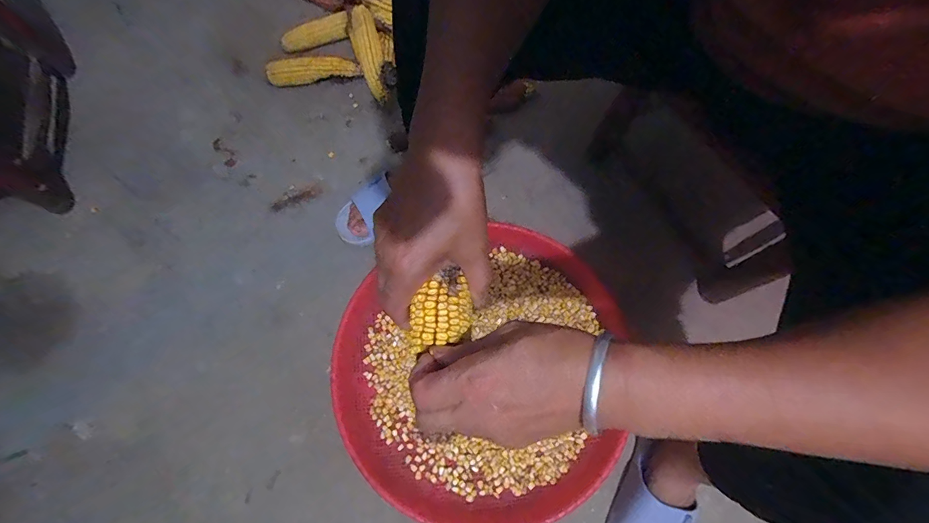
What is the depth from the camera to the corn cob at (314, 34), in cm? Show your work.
Edges: (280, 43), (348, 23)
True size across the view ≈ 15.5 cm
Size in pixels = √((348 - 280)² + (43 - 23)²) = 71 px
Focal length ≈ 390 px
Depth = focal length × true size / size in pixels = 390 × 15.5 / 71 = 85.1 cm
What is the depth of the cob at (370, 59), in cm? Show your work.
Edges: (355, 5), (383, 101)
True size across the view ≈ 21.0 cm
Size in pixels = √((383 - 355)² + (101 - 5)²) = 100 px
Depth = focal length × true size / size in pixels = 390 × 21.0 / 100 = 81.9 cm
